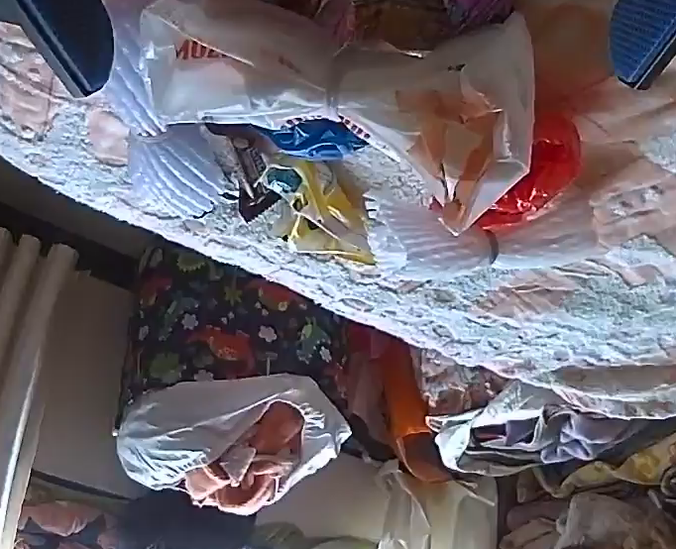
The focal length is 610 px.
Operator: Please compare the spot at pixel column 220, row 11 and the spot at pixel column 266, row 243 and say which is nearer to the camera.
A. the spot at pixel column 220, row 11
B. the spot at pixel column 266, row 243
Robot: A
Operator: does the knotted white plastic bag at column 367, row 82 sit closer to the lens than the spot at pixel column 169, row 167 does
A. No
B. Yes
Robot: B
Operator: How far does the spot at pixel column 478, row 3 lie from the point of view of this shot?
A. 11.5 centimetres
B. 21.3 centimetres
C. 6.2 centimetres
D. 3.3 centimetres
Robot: B
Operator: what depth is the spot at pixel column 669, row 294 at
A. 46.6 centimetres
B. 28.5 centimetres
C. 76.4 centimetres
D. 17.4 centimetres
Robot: A
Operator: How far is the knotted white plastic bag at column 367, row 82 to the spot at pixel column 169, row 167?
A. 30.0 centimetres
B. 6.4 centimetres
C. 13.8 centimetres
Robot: C
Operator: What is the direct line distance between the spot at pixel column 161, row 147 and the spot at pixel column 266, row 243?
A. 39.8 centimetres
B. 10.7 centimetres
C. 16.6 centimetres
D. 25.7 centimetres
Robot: C
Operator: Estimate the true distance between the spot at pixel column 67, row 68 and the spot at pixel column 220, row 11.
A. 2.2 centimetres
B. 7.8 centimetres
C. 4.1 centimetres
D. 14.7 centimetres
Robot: D
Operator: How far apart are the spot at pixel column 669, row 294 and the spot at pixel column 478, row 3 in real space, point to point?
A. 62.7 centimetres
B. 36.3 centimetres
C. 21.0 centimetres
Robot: B
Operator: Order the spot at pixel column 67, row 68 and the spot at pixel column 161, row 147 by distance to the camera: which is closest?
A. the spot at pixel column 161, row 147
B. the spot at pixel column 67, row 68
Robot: B
